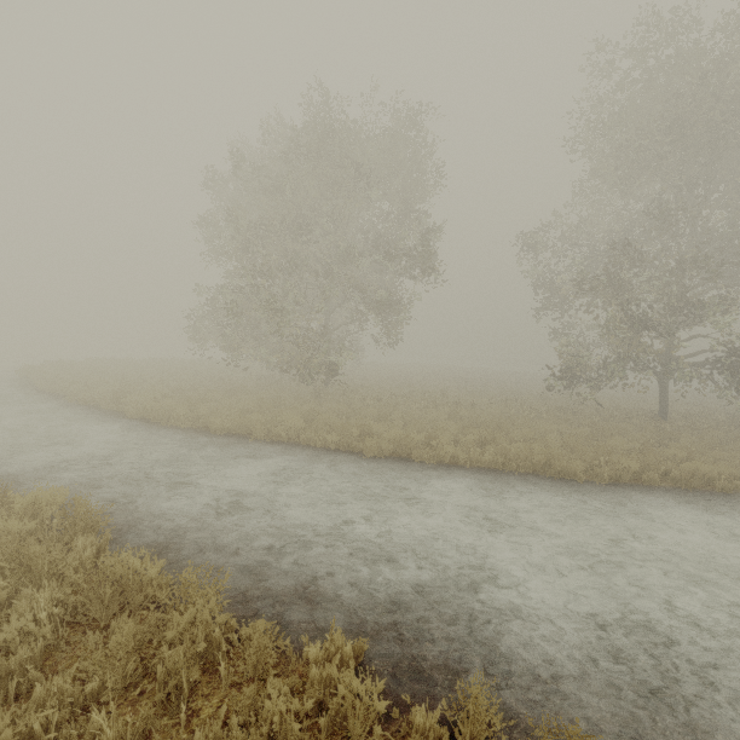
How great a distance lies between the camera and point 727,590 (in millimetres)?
6089

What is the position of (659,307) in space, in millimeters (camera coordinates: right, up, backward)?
(15854, 3386, -21522)

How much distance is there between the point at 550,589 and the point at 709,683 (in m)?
1.83

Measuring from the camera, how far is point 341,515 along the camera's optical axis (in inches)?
297

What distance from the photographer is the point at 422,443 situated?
1273 centimetres

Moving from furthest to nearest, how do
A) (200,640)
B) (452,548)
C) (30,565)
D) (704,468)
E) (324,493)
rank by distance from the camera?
1. (704,468)
2. (324,493)
3. (452,548)
4. (30,565)
5. (200,640)

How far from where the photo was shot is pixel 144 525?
6.53m

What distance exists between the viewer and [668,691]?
407 centimetres

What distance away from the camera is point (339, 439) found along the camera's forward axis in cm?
1188

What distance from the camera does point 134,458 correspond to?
983 centimetres

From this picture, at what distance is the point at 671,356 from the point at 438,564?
19.1 meters

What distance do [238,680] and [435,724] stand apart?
1808 mm

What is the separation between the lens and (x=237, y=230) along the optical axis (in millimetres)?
16278

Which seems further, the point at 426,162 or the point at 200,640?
the point at 426,162

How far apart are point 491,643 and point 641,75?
70.7 ft

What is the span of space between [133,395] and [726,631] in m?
17.3

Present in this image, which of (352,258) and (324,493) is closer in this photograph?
(324,493)

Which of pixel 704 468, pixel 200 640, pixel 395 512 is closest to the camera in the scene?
pixel 200 640

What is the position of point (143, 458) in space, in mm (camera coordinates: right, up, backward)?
(-5873, -2310, -9885)

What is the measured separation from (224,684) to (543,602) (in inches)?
167

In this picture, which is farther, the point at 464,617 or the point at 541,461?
the point at 541,461

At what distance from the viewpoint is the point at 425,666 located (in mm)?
4056

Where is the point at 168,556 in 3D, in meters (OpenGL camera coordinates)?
(-2.99, -2.78, -5.66)
